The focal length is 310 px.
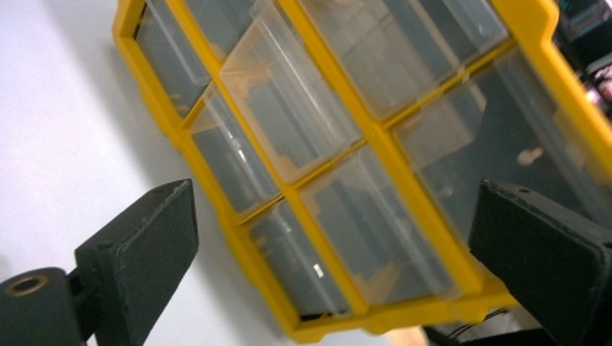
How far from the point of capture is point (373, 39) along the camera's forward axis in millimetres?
190

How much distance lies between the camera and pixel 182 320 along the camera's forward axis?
10.77 inches

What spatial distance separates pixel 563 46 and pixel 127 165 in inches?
64.91

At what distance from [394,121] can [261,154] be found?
0.117 meters

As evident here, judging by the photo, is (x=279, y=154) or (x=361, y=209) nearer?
(x=361, y=209)

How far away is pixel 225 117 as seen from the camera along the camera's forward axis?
0.278 metres

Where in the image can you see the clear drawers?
(303, 121)

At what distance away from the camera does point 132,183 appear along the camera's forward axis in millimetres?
299

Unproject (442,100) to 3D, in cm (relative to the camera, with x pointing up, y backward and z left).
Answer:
(4.2, -17.9, -7.9)

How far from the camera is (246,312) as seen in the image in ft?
1.028

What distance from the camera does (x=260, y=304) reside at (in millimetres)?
326

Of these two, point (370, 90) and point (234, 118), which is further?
point (234, 118)

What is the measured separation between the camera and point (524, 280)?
0.259 ft

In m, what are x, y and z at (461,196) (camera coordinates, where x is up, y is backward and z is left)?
(-0.015, -0.190, -0.095)

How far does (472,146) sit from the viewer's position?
0.177 m

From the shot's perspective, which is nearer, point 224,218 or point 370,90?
point 370,90

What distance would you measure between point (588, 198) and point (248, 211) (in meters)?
0.252

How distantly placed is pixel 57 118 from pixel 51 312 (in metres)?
0.304
